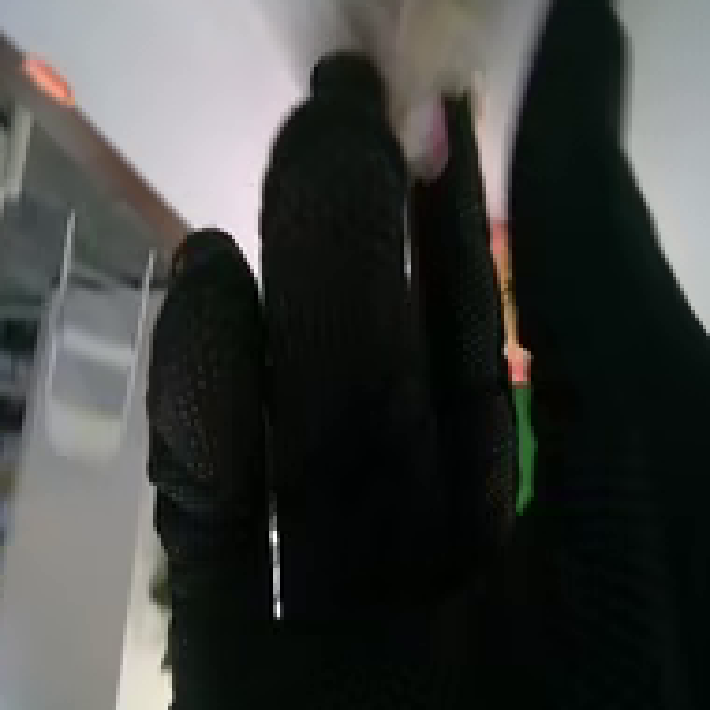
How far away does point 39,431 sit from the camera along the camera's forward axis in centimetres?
285.9

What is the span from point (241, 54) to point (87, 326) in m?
2.948

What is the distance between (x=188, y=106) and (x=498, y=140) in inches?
4.53

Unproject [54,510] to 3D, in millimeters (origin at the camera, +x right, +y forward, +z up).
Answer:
(-1919, 2741, -558)

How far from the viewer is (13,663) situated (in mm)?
2642

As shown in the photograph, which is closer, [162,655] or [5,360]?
[162,655]

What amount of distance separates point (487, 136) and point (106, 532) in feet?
9.909

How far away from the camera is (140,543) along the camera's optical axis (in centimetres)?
263.7

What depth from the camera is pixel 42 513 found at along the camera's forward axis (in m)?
2.757

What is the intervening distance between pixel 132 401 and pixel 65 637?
0.871m

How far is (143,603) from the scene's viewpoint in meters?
2.655

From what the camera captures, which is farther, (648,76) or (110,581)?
(110,581)

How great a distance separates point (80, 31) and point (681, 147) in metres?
0.201

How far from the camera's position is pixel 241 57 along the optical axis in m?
0.141

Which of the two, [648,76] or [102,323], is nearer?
[648,76]

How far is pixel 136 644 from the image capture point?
2.592 metres

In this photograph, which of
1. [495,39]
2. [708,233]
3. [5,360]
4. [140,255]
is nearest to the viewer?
[495,39]

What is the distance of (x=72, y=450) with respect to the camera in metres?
2.610

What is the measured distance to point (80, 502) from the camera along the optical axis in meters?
2.705

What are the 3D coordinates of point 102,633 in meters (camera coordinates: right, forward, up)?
(-1.499, 2.539, -0.933)

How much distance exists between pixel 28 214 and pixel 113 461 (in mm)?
919

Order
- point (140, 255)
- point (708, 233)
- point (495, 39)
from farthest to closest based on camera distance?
1. point (140, 255)
2. point (708, 233)
3. point (495, 39)

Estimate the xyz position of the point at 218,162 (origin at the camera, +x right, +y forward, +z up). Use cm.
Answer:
(-5.9, 18.5, 4.7)
